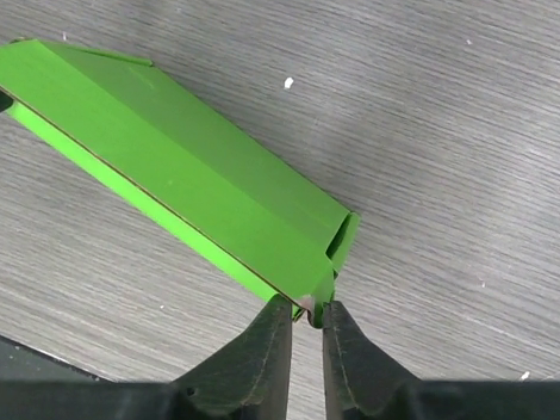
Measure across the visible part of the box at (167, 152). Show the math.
True span ≈ 12.5 cm
Edges: (14, 41), (336, 275)
Span in the image = √((336 − 14)² + (275 − 41)²) = 398 px
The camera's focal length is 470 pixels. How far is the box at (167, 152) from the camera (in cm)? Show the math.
Depth = focal length × true span ÷ span in the image = 470 × 12.5 ÷ 398 = 14.8 cm
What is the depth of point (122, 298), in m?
0.26
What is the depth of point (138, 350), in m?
0.26
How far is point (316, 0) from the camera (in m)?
0.21
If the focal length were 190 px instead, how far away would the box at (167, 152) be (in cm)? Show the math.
Depth = focal length × true span ÷ span in the image = 190 × 12.5 ÷ 398 = 6.0 cm
